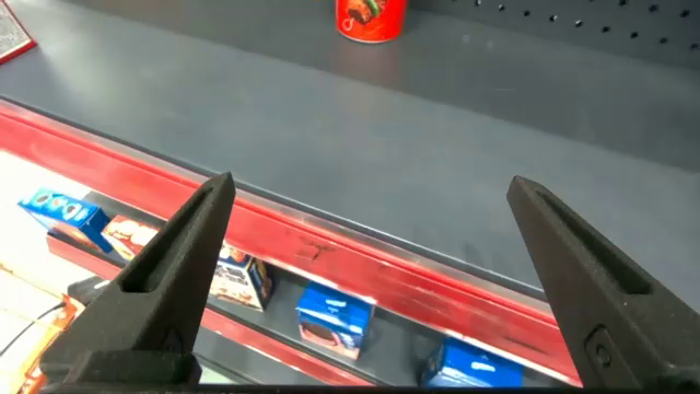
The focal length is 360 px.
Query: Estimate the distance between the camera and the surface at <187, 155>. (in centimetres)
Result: Looks like 25.0 cm.
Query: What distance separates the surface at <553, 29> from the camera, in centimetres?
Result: About 38.0 cm from the camera.
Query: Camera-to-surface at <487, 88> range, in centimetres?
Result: 31.6 cm, roughly.
